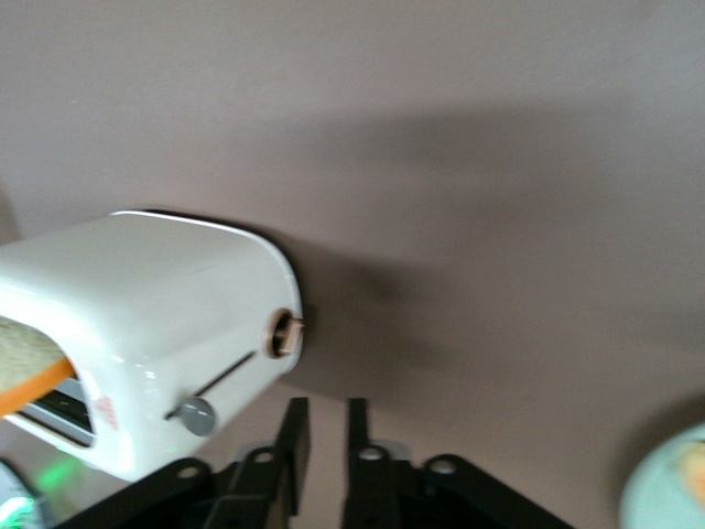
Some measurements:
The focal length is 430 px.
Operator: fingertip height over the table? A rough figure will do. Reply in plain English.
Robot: The drop is 16 centimetres.
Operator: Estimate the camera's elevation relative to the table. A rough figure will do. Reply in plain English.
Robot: The camera is at 27 centimetres.
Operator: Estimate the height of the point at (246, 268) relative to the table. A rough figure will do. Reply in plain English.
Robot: Its height is 5 centimetres.
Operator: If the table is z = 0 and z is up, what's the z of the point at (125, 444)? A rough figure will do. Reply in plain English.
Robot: It's 16 centimetres up.
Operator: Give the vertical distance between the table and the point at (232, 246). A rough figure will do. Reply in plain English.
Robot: Its height is 4 centimetres.
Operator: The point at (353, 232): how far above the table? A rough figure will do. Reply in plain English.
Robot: Its height is 0 centimetres.
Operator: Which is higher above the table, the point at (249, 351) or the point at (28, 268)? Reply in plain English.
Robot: The point at (28, 268) is higher.
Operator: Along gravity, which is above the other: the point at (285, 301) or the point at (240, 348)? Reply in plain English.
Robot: It's the point at (240, 348).
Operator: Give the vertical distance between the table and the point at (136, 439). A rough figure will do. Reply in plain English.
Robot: It's 16 centimetres up.
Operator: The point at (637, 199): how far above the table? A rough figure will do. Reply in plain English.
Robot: It's 0 centimetres up.
